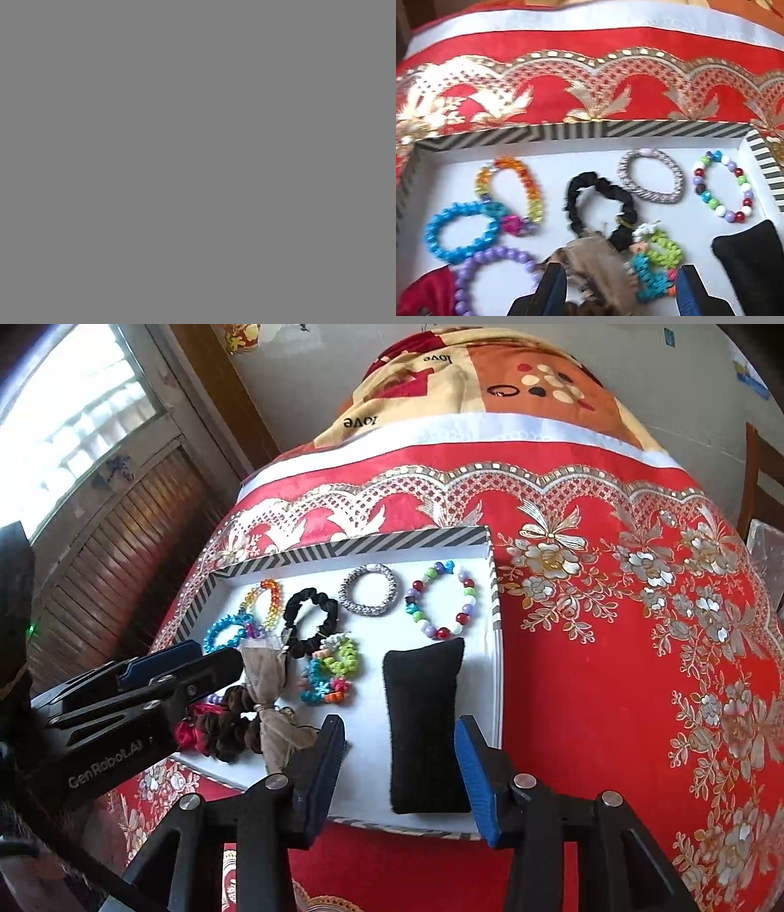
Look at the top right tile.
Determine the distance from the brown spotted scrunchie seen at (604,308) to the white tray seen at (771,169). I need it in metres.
0.197 m.
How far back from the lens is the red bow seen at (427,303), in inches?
6.8 in.
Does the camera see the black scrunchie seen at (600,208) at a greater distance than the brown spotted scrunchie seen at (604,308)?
Yep.
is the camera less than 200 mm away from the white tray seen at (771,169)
Nope.
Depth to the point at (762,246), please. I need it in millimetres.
194 mm.
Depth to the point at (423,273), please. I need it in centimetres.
20.3 cm.
